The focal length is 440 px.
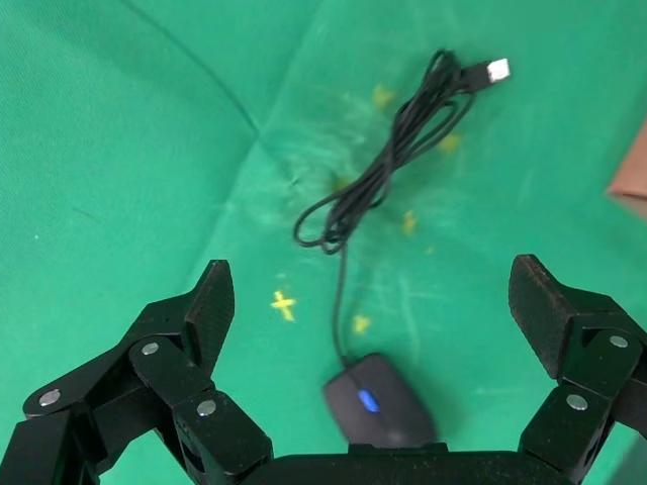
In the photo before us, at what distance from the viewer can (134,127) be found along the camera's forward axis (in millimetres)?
244

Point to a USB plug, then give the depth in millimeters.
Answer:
(497, 68), 276 millimeters

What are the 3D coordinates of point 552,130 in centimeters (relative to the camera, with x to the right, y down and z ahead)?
(16.2, -7.9, 30.4)

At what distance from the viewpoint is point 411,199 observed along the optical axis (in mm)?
292

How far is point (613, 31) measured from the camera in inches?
11.61

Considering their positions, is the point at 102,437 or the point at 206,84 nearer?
the point at 102,437

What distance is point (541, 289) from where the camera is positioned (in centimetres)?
12.5

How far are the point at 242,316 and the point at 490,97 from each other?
0.217 metres

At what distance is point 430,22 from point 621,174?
0.626ft

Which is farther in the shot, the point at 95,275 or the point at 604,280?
the point at 604,280

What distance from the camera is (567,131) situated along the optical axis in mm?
307

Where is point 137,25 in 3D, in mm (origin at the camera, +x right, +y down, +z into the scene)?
(-96, -112, 232)

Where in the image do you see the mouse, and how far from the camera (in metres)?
[378, 401], 0.304 metres

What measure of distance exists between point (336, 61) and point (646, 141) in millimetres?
238

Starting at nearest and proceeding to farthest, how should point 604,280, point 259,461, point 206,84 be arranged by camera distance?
point 259,461, point 206,84, point 604,280

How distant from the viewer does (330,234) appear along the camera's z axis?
10.91 inches

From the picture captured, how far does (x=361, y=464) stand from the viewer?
0.220 feet

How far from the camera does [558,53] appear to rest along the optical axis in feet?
0.950

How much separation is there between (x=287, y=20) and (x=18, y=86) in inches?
5.59
